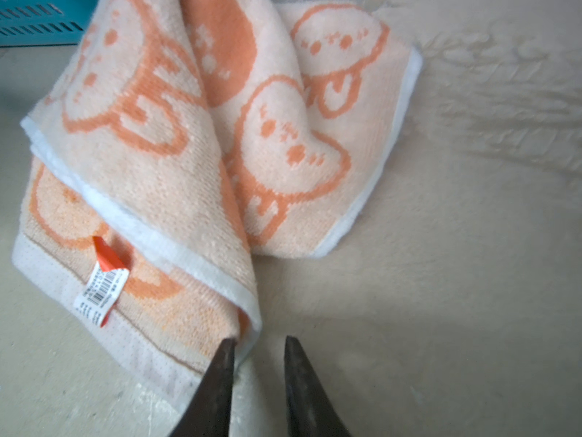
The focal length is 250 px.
Query: With sorted(objs, key=lambda o: o.x), would the teal basket at pixel 48,20 appear after or before a detection at the image's centre column? Answer in JSON.
Result: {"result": "before"}
Query: With the gripper at the image centre, which of its sides is less likely to bump the cloth at pixel 167,117, right or left? Answer in JSON.
Result: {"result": "right"}
